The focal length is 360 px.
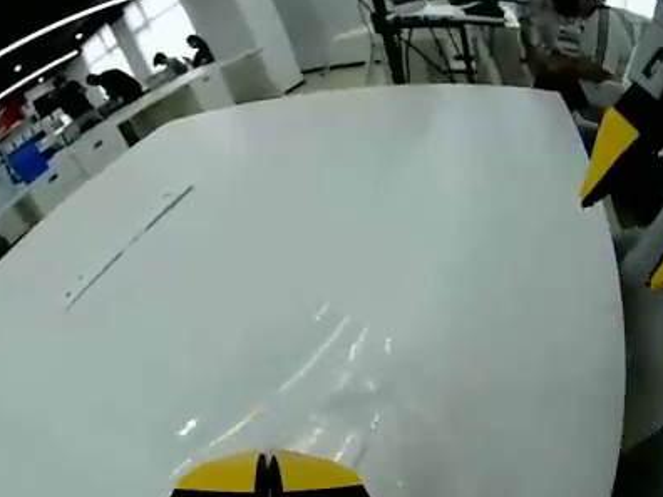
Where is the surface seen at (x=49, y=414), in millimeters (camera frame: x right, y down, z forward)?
(-272, 160, 238)

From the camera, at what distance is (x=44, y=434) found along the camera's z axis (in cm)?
21.9

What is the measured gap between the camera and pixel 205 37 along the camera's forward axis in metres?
4.032

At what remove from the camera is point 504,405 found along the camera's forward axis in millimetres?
184

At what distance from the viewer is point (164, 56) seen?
178.76 inches

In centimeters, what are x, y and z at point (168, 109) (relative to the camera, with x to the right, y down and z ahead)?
(-146.6, -136.3, 292.6)

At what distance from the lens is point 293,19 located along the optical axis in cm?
439.0

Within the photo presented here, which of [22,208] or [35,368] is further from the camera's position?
[22,208]

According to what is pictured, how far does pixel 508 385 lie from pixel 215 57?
5.137 meters

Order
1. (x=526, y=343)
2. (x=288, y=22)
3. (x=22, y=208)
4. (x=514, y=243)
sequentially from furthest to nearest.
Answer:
(x=288, y=22) > (x=22, y=208) > (x=514, y=243) > (x=526, y=343)

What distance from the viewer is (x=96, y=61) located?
17.025ft

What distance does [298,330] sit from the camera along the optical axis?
26.9cm

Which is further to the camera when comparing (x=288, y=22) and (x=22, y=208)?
(x=288, y=22)

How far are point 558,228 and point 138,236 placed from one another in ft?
1.761

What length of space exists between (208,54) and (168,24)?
1348 mm

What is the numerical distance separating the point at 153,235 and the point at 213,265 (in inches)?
6.47

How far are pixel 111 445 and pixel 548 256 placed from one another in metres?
0.393

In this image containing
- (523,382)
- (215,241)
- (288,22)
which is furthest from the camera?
(288,22)

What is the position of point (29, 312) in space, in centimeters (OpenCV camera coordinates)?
(-46.7, 8.9, 40.0)

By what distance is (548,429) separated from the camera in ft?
0.535

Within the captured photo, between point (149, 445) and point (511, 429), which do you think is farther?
point (149, 445)

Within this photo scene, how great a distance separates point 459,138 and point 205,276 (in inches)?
15.06

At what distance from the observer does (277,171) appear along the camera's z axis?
0.507m
